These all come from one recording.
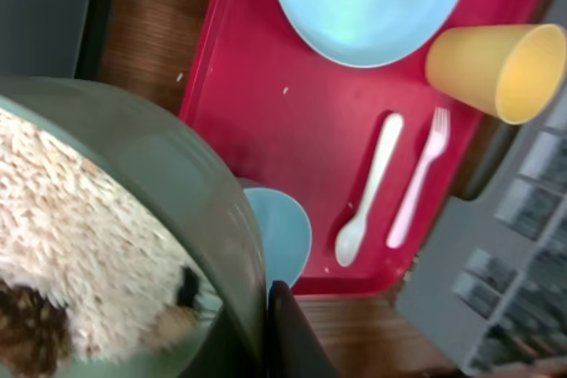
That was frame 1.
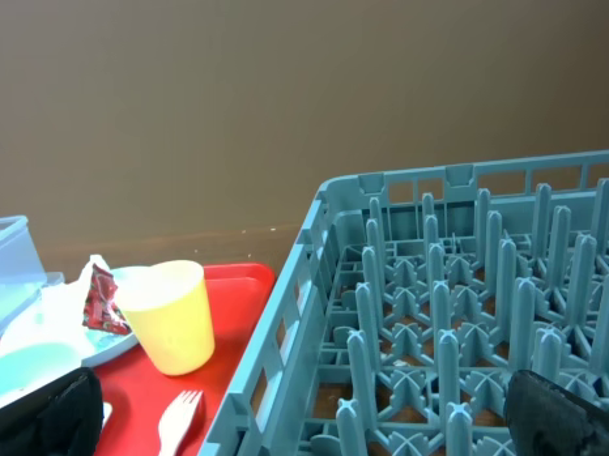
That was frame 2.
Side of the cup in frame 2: left.
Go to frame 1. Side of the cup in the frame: right.
